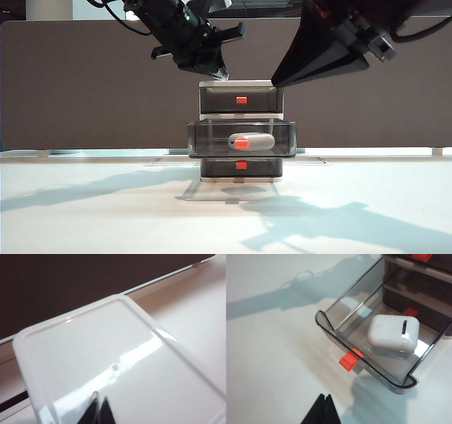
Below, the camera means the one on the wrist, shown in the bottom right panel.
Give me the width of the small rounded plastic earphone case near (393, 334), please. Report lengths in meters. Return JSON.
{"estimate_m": 0.05}
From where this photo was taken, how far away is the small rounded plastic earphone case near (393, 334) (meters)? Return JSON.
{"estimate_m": 0.18}
